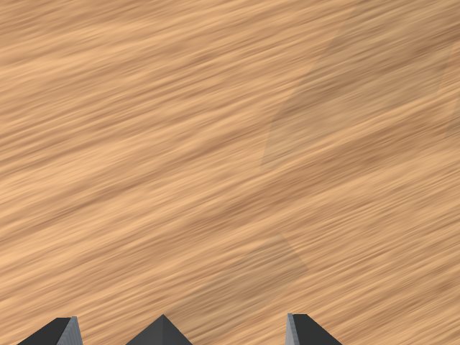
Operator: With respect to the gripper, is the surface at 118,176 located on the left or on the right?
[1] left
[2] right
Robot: 1
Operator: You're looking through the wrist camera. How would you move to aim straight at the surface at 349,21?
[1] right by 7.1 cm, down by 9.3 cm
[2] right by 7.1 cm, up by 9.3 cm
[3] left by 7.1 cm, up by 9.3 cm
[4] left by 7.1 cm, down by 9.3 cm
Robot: 2
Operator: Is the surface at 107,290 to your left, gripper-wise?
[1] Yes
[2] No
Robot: 1
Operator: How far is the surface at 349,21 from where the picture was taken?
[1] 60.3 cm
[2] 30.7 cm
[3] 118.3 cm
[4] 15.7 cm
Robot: 4
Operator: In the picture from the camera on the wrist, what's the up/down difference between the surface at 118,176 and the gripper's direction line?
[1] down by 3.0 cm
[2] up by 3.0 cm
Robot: 2
